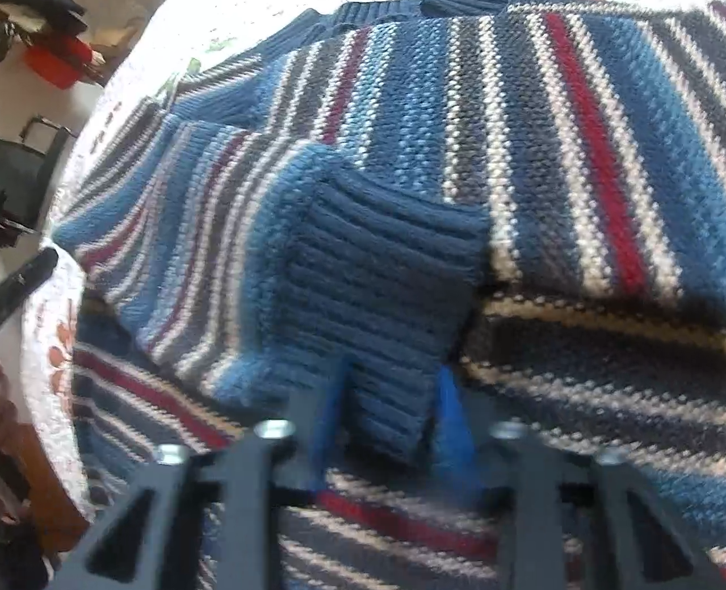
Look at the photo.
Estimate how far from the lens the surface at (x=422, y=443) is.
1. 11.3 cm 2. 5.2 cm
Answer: 1. 11.3 cm
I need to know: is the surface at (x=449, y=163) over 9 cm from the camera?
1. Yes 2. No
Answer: 1. Yes
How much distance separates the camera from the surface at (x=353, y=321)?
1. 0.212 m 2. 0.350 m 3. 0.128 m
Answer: 3. 0.128 m
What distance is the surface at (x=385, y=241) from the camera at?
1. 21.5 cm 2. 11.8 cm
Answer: 2. 11.8 cm
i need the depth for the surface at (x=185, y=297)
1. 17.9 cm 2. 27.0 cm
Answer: 1. 17.9 cm
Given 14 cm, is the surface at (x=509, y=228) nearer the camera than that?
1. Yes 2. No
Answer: 1. Yes
